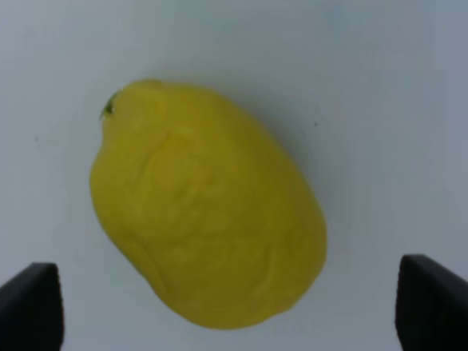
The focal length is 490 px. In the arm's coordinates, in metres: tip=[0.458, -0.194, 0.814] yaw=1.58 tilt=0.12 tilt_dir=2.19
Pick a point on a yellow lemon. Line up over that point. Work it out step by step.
Yellow lemon: at (205, 208)
Where the gripper would land: (211, 233)
Error right in the image ≈ -0.002 m
Error up in the image ≈ 0.007 m
Image right, in the arm's axes = (cos(yaw), sin(yaw)) = (cos(1.58), sin(1.58)) = (-0.009, 1.000)
Image up, in the arm's axes = (-sin(yaw), cos(yaw)) = (-1.000, -0.009)
Move = error right × image right + error up × image up = -0.002 × (-0.009, 1.000) + 0.007 × (-1.000, -0.009) = (-0.007, -0.002) m
Goal = tip + move = (0.458, -0.194) + (-0.007, -0.002) = (0.451, -0.196) m
Length of the move = √((-0.007)² + (-0.002)²) = 0.007 m
Already lined up (within 0.02 m)? 0.007 < 0.02, so yes
